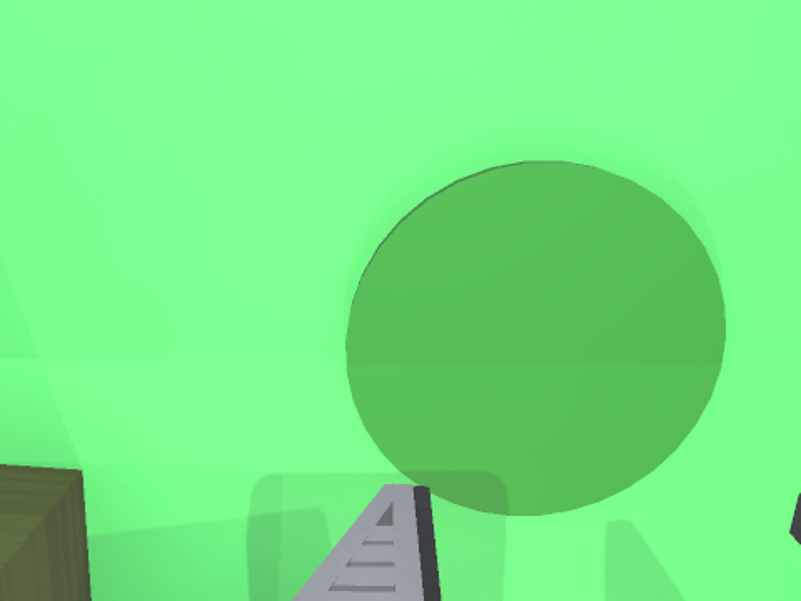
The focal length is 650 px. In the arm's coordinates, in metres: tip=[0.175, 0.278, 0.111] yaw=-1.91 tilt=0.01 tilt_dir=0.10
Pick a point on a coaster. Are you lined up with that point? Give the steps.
Coaster: pixel (534, 338)
Spot straight below the gripper: (510, 321)
Error right in the picture ≈ 0.007 m
Error up in the picture ≈ -0.004 m
Picture right, in the arm's axes = (cos(yaw), sin(yaw)) = (cos(-1.91), sin(-1.91)) = (-0.333, -0.943)
Picture up, in the arm's axes = (-sin(yaw), cos(yaw)) = (0.943, -0.333)
Move = error right × picture right + error up × picture up = 0.007 × (-0.333, -0.943) + (-0.004) × (0.943, -0.333) = (-0.006, -0.005) m
Goal = tip + move = (0.175, 0.278) + (-0.006, -0.005) = (0.169, 0.273) m
Distance to move = √((-0.006)² + (-0.005)²) = 0.008 m
Lined up (within 0.02 m)? 0.008 < 0.02, so yes
